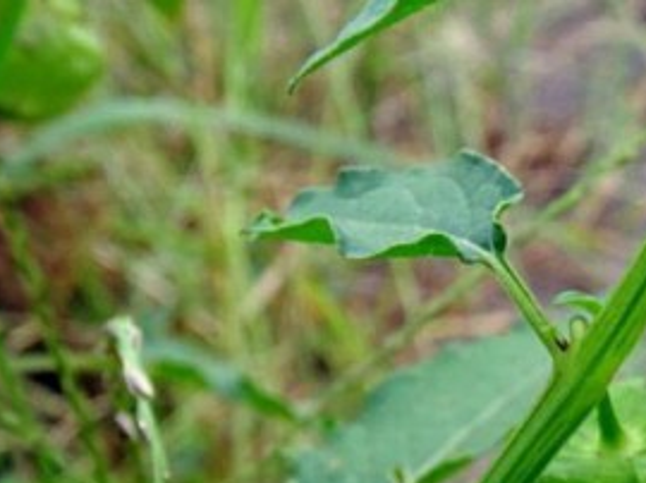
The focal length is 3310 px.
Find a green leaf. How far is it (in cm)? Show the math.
Location: (405, 211)
Edge pixels: (250, 228), (520, 199)
Apparent size = sqrt((520 - 250)^2 + (228 - 199)^2) = 272 px
Actual size: about 2.5 cm
Depth = focal length * actual size / apparent size = 3310 * 2.5 / 272 = 30.4 cm
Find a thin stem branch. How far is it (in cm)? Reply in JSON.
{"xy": [529, 309], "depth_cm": 27.7}
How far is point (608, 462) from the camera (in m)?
0.287
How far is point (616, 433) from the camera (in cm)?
28.8
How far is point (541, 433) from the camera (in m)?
0.279
